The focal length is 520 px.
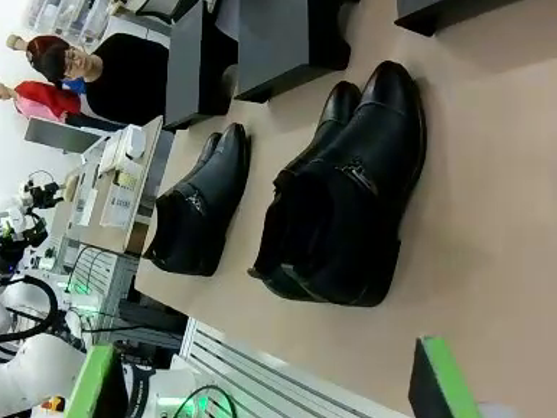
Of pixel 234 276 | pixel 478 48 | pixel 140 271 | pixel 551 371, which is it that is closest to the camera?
pixel 551 371

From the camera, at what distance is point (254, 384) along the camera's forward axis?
2.974 ft

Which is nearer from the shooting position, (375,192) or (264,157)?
(375,192)

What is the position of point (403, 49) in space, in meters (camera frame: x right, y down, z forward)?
(0.152, -0.191, 0.598)

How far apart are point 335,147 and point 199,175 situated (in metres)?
0.402

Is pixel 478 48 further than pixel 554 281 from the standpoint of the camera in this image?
Yes

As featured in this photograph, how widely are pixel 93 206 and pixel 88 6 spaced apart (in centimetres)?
371.0

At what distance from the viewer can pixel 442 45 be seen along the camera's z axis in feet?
1.762

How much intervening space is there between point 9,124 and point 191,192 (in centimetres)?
474.6

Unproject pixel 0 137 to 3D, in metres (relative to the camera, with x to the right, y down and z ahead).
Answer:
(-2.774, -0.724, 4.694)

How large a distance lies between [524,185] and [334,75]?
377mm

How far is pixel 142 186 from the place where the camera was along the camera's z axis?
6.802 feet

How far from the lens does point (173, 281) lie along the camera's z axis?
101.2 centimetres

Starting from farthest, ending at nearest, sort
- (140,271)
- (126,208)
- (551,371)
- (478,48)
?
(126,208)
(140,271)
(478,48)
(551,371)

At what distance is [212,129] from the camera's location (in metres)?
1.074

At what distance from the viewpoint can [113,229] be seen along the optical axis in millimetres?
2225

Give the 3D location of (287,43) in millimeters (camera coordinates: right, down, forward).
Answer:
(15, -233, 712)

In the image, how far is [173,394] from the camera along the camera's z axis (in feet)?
3.396

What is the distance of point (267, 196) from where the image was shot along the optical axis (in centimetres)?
78.1

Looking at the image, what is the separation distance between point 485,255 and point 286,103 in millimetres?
486

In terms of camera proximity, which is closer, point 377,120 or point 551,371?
point 551,371

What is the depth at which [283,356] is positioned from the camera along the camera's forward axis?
62.4cm

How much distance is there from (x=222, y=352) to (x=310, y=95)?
0.564 meters
